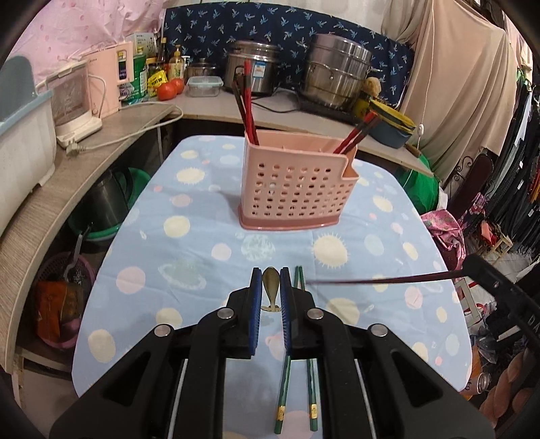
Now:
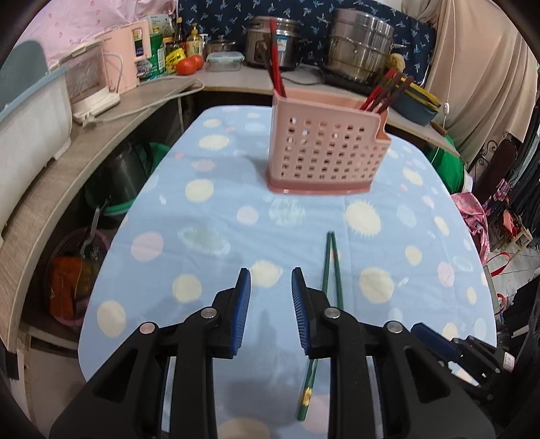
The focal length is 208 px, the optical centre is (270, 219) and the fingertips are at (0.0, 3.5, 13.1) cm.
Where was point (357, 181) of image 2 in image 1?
[325, 216]
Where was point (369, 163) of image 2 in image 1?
[336, 199]
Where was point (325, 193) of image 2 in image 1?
[294, 228]
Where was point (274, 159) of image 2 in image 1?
[245, 199]
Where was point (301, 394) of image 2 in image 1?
[276, 410]
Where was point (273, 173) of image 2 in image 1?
[244, 211]
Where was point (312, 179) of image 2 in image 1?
[281, 217]
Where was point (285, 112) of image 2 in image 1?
[255, 158]
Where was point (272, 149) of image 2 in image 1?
[244, 188]
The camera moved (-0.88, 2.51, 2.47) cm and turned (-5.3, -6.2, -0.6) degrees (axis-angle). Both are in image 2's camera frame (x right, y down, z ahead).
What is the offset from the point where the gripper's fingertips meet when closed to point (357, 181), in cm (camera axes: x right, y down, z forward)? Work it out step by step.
Match in image 1: (325, 216)
Lens distortion: too large to triangulate
Depth ≈ 31.8 cm
Right of the camera ≈ 14.3 cm
Down from the camera ≈ -6.2 cm
Offset = (right, down, depth) - fingertips = (14.3, -6.2, 31.8) - (0.0, 3.5, 13.1) = (14.3, -9.7, 18.7) cm
Between the fingers? no
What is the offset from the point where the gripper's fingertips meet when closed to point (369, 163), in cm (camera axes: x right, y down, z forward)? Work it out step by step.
Match in image 1: (336, 199)
Lens distortion: too large to triangulate
Depth ≈ 29.3 cm
Right of the camera ≈ 15.6 cm
Down from the camera ≈ -8.8 cm
Offset = (right, down, depth) - fingertips = (15.6, -8.8, 29.3) - (0.0, 3.5, 13.1) = (15.6, -12.3, 16.2) cm
Between the fingers? no
